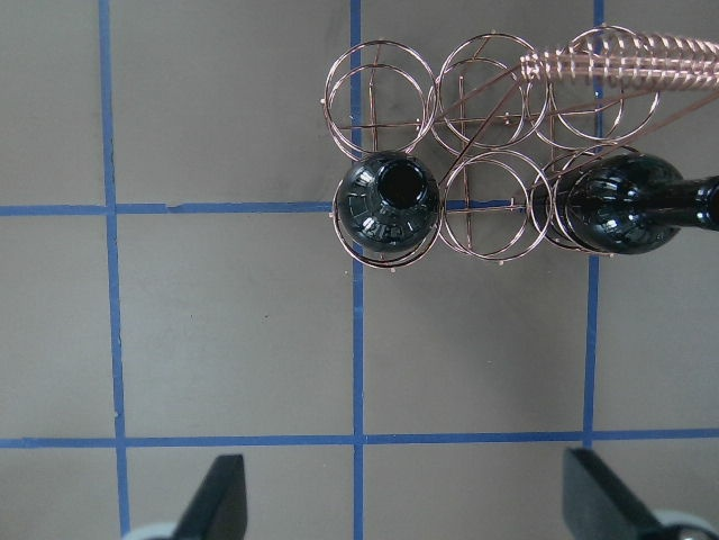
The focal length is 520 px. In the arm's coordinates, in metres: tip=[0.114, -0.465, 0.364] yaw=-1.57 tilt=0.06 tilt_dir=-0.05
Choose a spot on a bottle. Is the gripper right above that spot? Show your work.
Bottle: pixel (388, 196)
Spot straight below the gripper: (374, 315)
Offset right in the picture ≈ 0.003 m
Offset up in the picture ≈ 0.093 m
Picture right, in the arm's axes = (cos(yaw), sin(yaw)) = (cos(-1.57), sin(-1.57)) = (0.001, -1.000)
Picture up, in the arm's axes = (-sin(yaw), cos(yaw)) = (1.000, 0.001)
Move = offset right × picture right + offset up × picture up = 0.003 × (0.001, -1.000) + 0.093 × (1.000, 0.001) = (0.093, -0.003) m
New position = tip + move = (0.114, -0.465) + (0.093, -0.003) = (0.207, -0.468) m
Length of the move = √(0.093² + (-0.003)²) = 0.093 m
Lined up (within 0.02 m)? 0.093 ≥ 0.02, so no
